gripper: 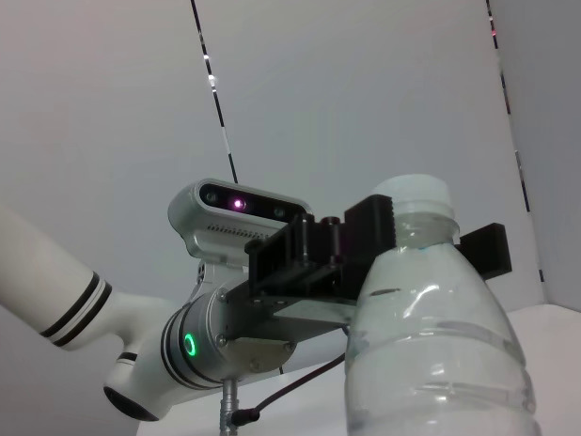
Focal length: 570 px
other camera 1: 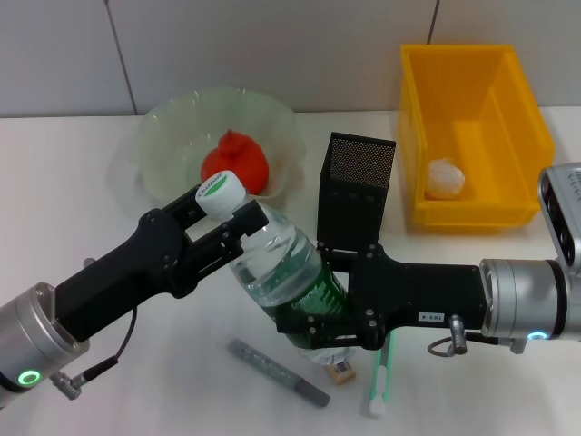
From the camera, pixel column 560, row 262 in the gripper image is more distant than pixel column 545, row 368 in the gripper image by 152 millimetres.
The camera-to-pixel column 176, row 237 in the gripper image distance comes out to 771 millimetres.
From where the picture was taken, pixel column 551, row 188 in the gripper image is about 753 millimetres away.
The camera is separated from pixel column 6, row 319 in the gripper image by 750 millimetres.
